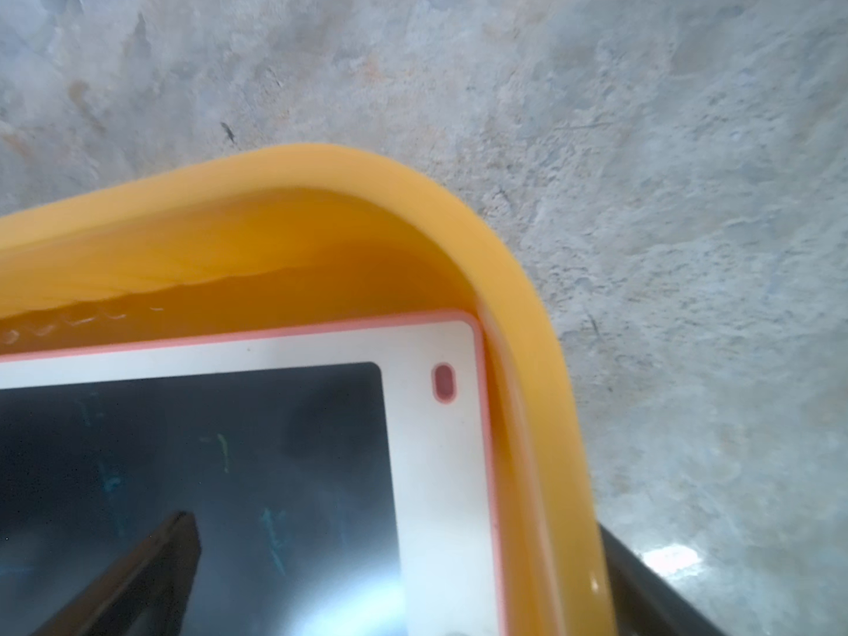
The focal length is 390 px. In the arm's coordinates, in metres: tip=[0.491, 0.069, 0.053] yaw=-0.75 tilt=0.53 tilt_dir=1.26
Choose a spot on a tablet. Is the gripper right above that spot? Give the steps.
Tablet: pixel (311, 434)
Going straight down, the gripper lands at: (394, 522)
Gap right in the image ≈ -0.024 m
Gap up in the image ≈ 0.019 m
Image right, in the arm's axes = (cos(yaw), sin(yaw)) = (cos(-0.75), sin(-0.75)) = (0.732, -0.682)
Image up, in the arm's axes = (-sin(yaw), cos(yaw)) = (0.682, 0.732)
Move = gap right · image right + gap up · image up = -0.024 · (0.732, -0.682) + 0.019 · (0.682, 0.732) = (-0.005, 0.030) m
New position = tip + move = (0.491, 0.069) + (-0.005, 0.030) = (0.486, 0.099) m
Length of the move = √((-0.005)² + 0.030²) = 0.030 m
Lined up (within 0.02 m)? 0.030 ≥ 0.02, so no
